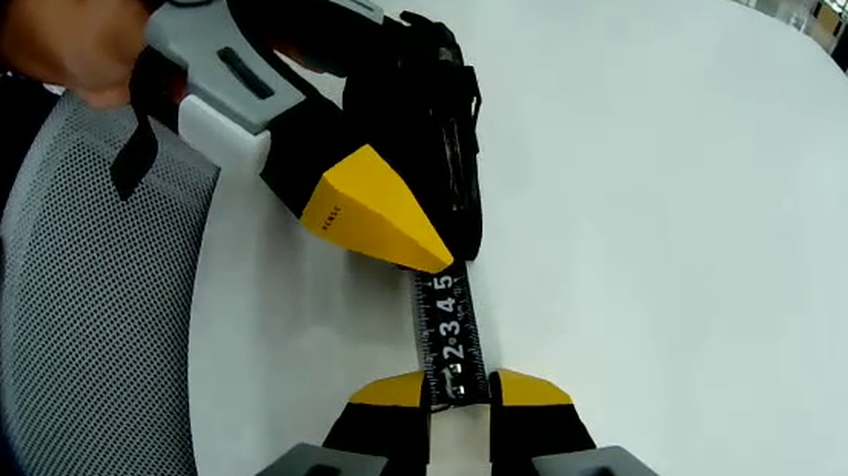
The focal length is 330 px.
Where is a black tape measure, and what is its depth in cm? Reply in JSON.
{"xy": [449, 346], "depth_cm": 10.9}
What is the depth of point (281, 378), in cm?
13.0
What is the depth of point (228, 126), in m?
0.073
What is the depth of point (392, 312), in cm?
14.6
